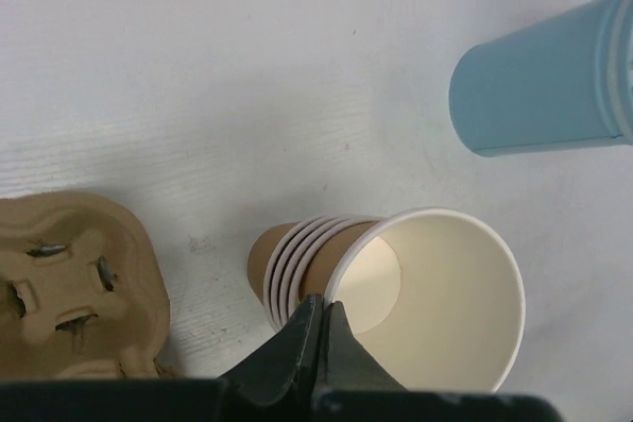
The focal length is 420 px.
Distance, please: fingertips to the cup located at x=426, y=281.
About 79mm
